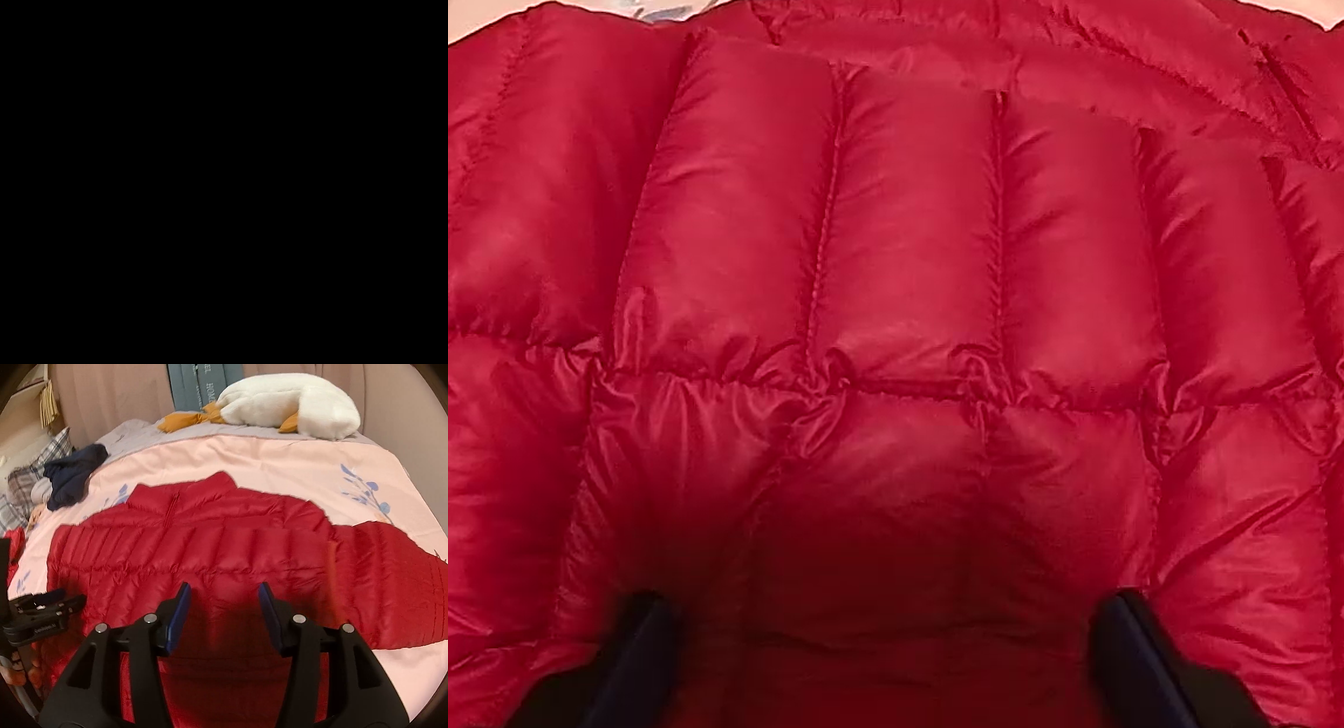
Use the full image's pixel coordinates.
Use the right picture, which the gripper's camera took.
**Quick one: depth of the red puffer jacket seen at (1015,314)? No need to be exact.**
0.12 metres from the camera.

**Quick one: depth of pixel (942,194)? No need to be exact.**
0.13 metres from the camera.

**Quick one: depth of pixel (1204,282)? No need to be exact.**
0.13 metres from the camera.

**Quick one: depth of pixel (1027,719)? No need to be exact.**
0.09 metres from the camera.

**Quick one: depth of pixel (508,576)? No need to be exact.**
0.09 metres from the camera.

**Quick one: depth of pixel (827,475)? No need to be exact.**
0.10 metres from the camera.

